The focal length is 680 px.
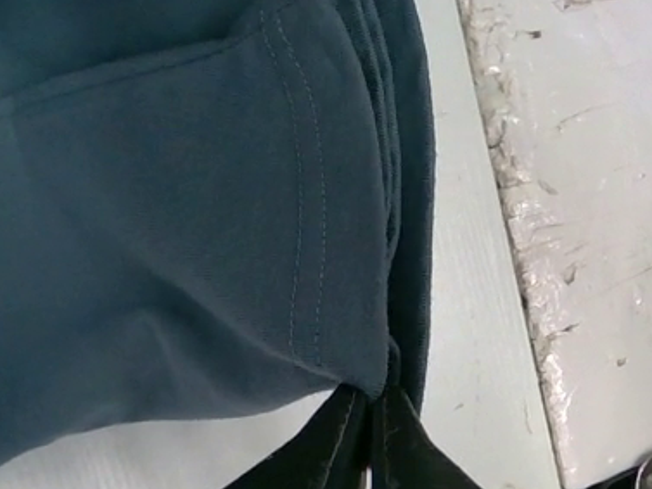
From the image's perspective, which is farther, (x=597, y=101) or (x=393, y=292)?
(x=597, y=101)

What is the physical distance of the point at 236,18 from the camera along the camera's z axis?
18.0 centimetres

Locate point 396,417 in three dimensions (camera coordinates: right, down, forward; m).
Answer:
(0.012, 0.030, 0.114)

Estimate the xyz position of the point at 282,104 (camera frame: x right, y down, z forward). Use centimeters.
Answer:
(-1.0, -3.3, 16.8)

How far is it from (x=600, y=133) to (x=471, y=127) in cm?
6.7

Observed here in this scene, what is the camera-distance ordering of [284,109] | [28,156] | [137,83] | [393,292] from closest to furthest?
[393,292] < [284,109] < [137,83] < [28,156]

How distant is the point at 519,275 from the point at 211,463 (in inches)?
6.09

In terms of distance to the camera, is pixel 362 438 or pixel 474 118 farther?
pixel 474 118

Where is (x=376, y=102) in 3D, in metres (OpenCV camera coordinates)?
(0.011, -0.030, 0.148)

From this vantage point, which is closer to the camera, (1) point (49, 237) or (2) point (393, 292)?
(2) point (393, 292)

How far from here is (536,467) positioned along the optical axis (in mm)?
301

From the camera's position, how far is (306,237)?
0.16 m

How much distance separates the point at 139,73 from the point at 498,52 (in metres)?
0.16

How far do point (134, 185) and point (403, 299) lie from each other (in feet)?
0.33

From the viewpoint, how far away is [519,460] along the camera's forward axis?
0.30 meters

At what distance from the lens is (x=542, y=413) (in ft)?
0.99

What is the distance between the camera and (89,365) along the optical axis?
229 mm

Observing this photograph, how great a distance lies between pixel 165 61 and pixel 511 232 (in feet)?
0.55

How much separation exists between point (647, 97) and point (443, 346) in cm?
15.6

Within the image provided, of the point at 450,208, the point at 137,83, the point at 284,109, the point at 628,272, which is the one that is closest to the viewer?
the point at 284,109

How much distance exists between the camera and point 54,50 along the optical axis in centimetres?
22.3

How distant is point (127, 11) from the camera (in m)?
0.20

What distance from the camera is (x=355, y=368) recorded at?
5.44 inches
